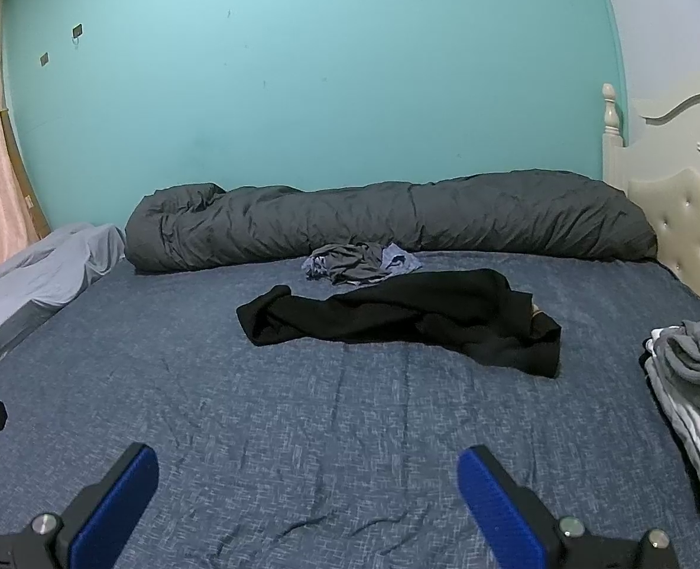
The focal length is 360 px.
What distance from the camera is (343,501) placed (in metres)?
0.38

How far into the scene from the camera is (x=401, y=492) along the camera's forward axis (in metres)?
0.39

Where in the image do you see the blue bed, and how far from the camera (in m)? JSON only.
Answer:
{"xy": [310, 423], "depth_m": 0.496}

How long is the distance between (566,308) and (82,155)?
6.192 feet

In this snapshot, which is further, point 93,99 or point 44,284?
point 93,99

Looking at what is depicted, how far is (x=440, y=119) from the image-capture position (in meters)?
1.14

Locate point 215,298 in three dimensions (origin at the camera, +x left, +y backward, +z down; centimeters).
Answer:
(33.6, -87.3, 3.0)

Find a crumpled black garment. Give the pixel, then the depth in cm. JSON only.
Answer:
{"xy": [404, 317], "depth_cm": 64.2}

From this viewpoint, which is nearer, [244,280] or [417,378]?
[417,378]

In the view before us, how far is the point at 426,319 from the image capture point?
636 mm

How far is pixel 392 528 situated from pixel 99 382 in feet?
2.05

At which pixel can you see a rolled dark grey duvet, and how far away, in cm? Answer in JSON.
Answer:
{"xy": [386, 216], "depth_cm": 98.6}

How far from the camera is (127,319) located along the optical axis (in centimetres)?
82.7

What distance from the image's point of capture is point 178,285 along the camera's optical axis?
0.97m

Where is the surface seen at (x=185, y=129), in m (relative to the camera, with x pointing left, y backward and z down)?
(0.608, -1.233, -0.631)

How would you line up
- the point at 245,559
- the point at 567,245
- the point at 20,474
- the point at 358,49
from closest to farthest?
1. the point at 245,559
2. the point at 20,474
3. the point at 567,245
4. the point at 358,49

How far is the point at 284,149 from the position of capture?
124.4cm

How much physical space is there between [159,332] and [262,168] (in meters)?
0.76

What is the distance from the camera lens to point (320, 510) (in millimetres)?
371

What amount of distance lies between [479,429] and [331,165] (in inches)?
40.69
